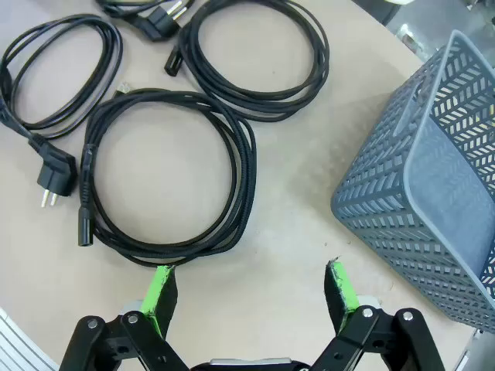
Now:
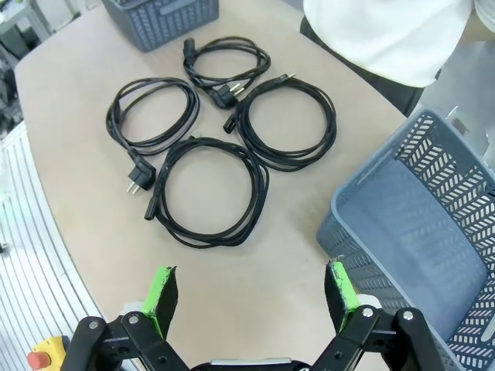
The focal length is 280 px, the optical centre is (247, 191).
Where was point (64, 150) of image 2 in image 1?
out of view
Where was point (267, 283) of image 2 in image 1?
[281, 289]
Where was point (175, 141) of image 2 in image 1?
[95, 105]
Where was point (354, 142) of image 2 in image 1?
[349, 70]
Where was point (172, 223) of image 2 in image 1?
[122, 239]
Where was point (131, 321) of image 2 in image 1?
on the gripper
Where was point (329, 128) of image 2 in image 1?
[319, 56]
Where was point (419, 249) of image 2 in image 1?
[441, 199]
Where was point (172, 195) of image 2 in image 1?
[110, 193]
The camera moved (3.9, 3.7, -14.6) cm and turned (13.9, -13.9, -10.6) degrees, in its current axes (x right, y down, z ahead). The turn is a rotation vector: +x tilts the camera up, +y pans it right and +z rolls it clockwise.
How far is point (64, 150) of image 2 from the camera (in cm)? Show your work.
Same point in image 1: out of view, so can't triangulate
Estimated depth ≈ 43.8 cm
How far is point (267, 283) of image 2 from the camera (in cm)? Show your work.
Same point in image 1: (281, 289)
Lens distortion: too large to triangulate
Estimated depth ≈ 35.4 cm
